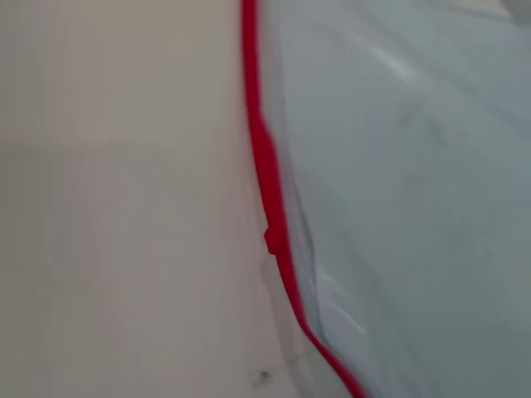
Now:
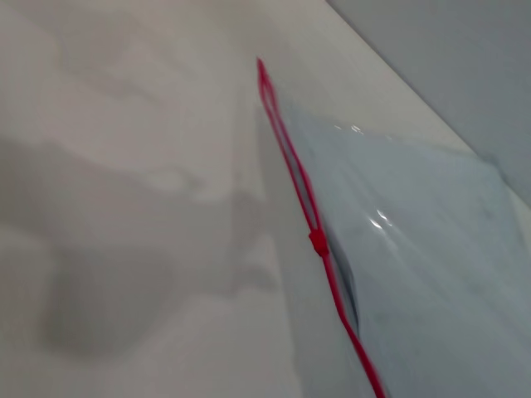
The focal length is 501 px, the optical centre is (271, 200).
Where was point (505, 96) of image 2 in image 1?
out of view
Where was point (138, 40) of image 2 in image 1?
out of view
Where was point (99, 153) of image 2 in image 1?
out of view
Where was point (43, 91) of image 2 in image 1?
out of view
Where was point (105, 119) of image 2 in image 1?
out of view
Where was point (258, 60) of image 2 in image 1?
out of view
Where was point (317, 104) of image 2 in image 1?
out of view
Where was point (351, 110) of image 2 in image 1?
out of view
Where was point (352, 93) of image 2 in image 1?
out of view
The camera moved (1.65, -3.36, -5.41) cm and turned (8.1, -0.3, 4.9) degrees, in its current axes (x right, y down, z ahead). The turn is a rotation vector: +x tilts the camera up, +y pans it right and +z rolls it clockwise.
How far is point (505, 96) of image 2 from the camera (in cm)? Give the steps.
Same point in image 1: out of view, so can't triangulate
Depth by eye: about 41.1 cm
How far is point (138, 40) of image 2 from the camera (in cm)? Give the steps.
Same point in image 1: out of view, so can't triangulate
Depth by eye: about 42.0 cm
